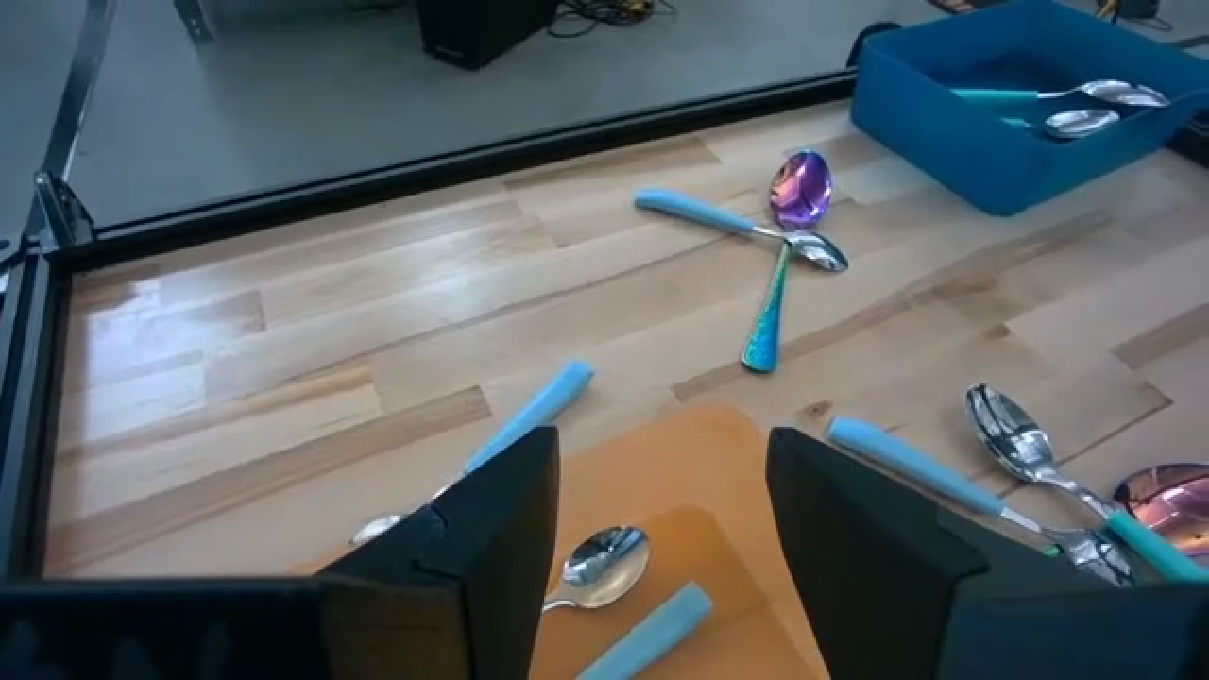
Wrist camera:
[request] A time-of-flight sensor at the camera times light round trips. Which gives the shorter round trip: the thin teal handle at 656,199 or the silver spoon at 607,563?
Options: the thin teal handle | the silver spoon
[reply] the silver spoon
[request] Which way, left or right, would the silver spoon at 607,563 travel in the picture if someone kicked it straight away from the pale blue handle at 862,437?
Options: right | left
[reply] left
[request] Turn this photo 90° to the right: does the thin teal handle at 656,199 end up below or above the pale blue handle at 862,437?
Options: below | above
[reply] above
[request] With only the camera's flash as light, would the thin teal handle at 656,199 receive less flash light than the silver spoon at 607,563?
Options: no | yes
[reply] yes
